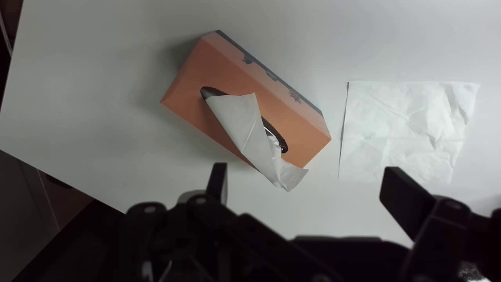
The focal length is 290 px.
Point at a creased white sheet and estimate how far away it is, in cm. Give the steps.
Pixel: (408, 118)
Edges: (343, 129), (464, 133)
Size in pixels = sqrt((464 - 343)^2 + (133 - 129)^2) = 121 px
Physical size ≈ 21.6 cm
Depth = focal length * physical size / size in pixels = 290 * 21.6 / 121 = 51.8 cm
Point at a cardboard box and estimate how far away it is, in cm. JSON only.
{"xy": [221, 67], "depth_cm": 38.9}
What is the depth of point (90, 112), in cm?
58.1
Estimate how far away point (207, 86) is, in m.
0.403
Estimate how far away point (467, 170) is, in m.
0.559
